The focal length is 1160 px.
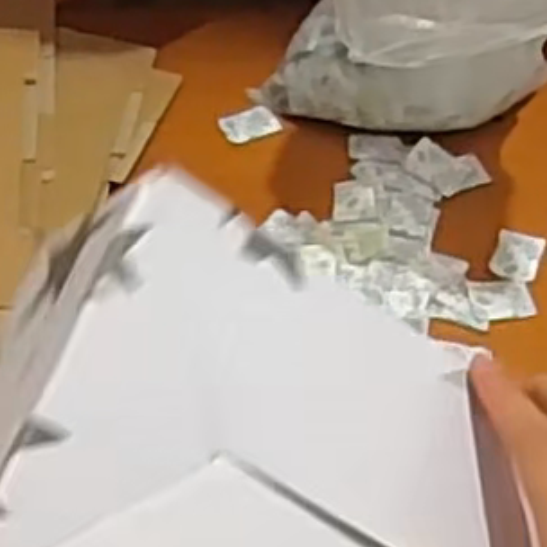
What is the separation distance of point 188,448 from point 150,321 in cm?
4.1

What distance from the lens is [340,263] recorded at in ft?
2.519

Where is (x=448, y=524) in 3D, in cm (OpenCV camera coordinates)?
(5.8, 8.3, 40.8)

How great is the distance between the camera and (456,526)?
40.9cm

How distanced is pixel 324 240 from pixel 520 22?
0.689ft

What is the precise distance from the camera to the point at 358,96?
833 mm

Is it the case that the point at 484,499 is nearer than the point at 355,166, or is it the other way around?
the point at 484,499

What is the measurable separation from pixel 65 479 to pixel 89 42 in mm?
618

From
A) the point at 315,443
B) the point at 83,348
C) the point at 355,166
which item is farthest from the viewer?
the point at 355,166

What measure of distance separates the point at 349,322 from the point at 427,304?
14.08 inches

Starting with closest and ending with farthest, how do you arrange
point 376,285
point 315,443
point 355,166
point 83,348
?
point 83,348
point 315,443
point 376,285
point 355,166

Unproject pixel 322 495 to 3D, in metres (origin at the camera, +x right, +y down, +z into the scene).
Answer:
(0.015, 0.071, 0.390)

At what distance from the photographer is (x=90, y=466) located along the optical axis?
0.346 m

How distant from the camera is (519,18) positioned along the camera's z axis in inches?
25.52

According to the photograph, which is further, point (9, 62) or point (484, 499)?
point (9, 62)

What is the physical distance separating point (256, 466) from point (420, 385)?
0.239 feet

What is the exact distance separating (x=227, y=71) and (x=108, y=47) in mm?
97

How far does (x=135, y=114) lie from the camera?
86.0cm

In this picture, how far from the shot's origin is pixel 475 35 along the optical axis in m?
0.661

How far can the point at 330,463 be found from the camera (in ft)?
1.294

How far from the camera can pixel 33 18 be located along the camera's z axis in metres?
0.898

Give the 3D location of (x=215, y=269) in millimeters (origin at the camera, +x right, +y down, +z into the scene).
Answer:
(-19, -2, 380)

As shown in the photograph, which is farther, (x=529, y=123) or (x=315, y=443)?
(x=529, y=123)
